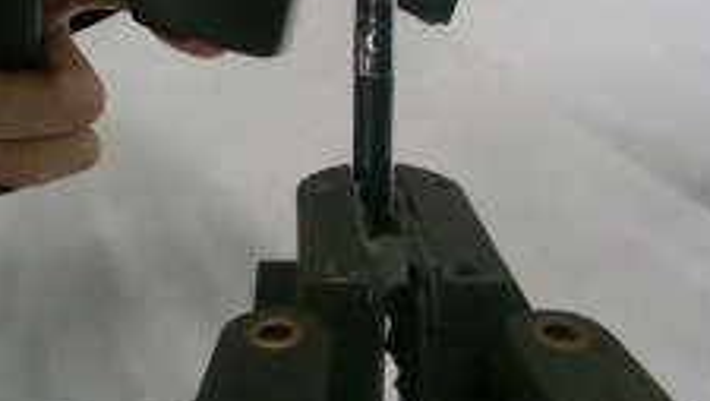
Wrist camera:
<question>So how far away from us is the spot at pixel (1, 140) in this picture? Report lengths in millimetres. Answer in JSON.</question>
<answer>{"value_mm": 164}</answer>
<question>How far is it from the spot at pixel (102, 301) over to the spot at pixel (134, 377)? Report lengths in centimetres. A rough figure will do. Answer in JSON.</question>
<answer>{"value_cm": 4}</answer>
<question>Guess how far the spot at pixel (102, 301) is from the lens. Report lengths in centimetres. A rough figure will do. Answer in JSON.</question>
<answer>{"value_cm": 28}</answer>
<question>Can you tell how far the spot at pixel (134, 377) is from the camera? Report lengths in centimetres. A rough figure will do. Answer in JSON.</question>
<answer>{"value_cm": 25}</answer>
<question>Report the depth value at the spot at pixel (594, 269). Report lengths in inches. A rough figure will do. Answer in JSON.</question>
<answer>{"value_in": 9}</answer>
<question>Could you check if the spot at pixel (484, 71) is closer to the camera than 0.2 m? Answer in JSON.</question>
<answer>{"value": false}</answer>
